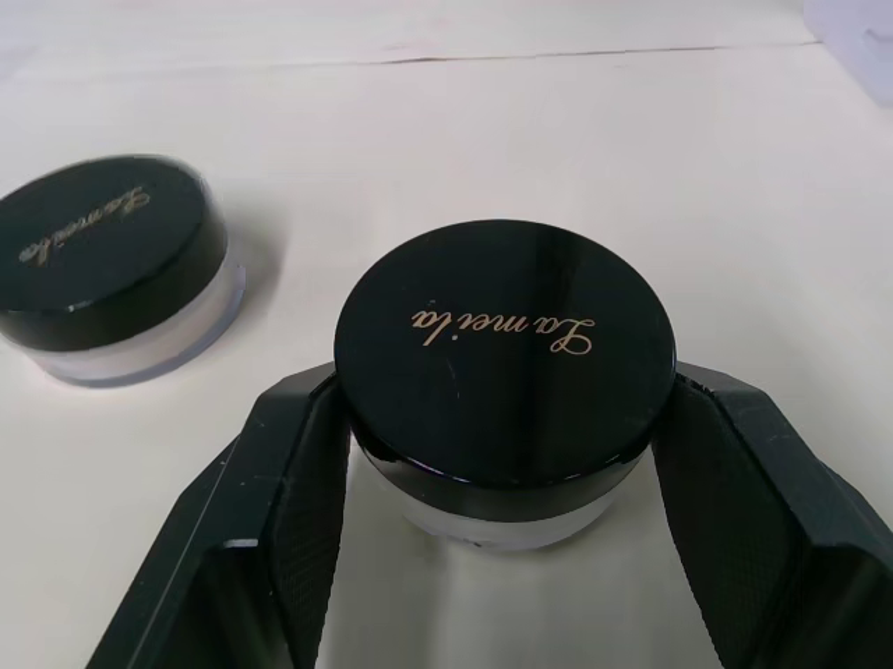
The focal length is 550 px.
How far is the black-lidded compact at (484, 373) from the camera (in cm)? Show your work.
Physical size ≈ 4.9 cm
Edges: (346, 304), (641, 451)
Apparent size = sqrt((641 - 346)^2 + (451 - 304)^2) = 330 px
Distance from the camera = focal length * physical size / apparent size = 550 * 4.9 / 330 = 8.2 cm
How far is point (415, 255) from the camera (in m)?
0.10
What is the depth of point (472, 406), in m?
0.08
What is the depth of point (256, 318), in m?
0.14
